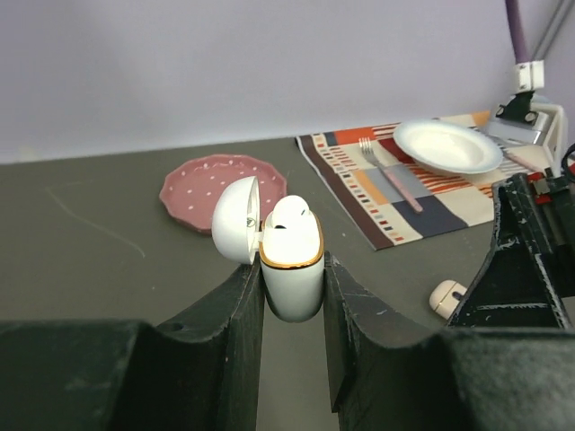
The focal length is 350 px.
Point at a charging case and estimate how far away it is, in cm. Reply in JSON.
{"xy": [290, 250], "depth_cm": 11.8}
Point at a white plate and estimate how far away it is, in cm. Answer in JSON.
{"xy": [447, 147], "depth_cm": 72.4}
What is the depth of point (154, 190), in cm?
57.5
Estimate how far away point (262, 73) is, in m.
0.668
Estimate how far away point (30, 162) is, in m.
0.610
